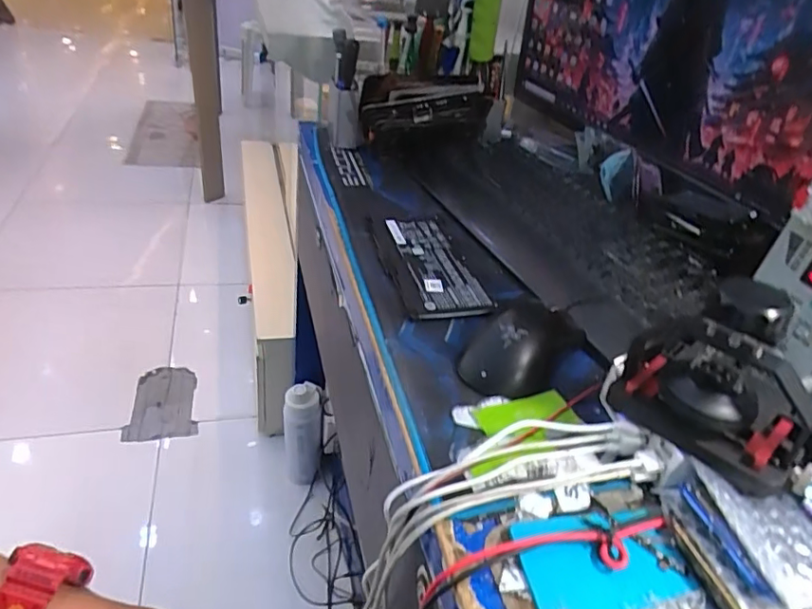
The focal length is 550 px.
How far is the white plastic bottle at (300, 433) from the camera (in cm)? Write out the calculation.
Edge pixels: (302, 383), (302, 485)
Physical span ~ 22.2 cm
Span in pixels = 485 - 383 = 102 px
Depth = focal length * physical span / span in pixels = 550 * 22.2 / 102 = 119.7 cm
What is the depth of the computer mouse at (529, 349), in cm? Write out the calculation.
Edge pixels: (555, 309), (484, 396)
Physical span ~ 9.1 cm
Span in pixels = sqrt((555 - 484)**2 + (396 - 309)**2) = 112 px
Depth = focal length * physical span / span in pixels = 550 * 9.1 / 112 = 44.7 cm
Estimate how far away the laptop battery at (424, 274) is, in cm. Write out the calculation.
Edge pixels: (368, 220), (495, 307)
Physical span ~ 15.7 cm
Span in pixels = sqrt((495 - 368)**2 + (307 - 220)**2) = 154 px
Depth = focal length * physical span / span in pixels = 550 * 15.7 / 154 = 56.1 cm
